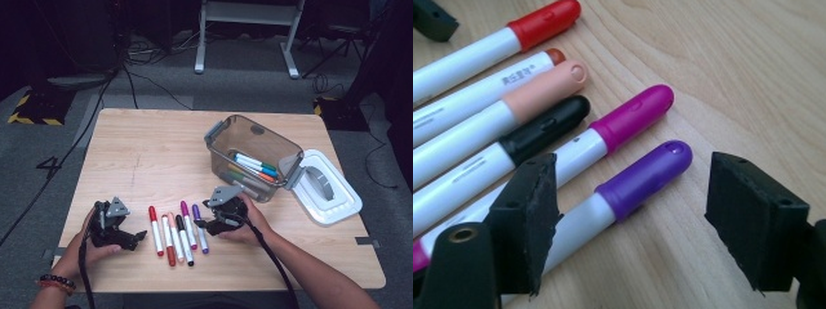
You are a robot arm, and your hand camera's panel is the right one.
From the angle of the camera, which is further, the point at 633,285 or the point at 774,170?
the point at 774,170

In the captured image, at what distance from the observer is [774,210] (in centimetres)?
6.9

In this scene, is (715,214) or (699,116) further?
(699,116)

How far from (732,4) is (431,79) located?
19.6cm

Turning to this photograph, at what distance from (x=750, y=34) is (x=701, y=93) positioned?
0.064 metres

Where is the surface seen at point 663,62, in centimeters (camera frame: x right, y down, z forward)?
(2.6, -5.5, 17.9)

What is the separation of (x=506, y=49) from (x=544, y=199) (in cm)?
11.5

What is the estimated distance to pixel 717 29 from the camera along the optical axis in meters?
0.197

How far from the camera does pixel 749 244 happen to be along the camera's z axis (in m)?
0.078

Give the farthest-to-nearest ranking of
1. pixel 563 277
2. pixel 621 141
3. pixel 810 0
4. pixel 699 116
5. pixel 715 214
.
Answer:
pixel 810 0
pixel 699 116
pixel 621 141
pixel 563 277
pixel 715 214

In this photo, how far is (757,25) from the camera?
20.1cm

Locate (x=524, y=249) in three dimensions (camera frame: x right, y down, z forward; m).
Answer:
(-0.022, 0.021, 0.067)

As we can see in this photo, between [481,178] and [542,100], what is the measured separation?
1.84 inches

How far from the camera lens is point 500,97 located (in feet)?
0.470

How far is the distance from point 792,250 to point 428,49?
8.00 inches

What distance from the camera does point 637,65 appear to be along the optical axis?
17.7 cm

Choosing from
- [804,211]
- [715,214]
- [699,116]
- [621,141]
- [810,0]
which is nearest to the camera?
[804,211]

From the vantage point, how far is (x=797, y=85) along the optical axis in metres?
0.177

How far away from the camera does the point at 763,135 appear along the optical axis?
6.22 inches

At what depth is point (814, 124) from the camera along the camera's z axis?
16.4 cm

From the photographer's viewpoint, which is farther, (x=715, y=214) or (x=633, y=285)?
(x=633, y=285)

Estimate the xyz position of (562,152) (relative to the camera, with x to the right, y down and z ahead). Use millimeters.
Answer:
(-25, -1, 129)

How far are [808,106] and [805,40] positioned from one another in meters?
0.057
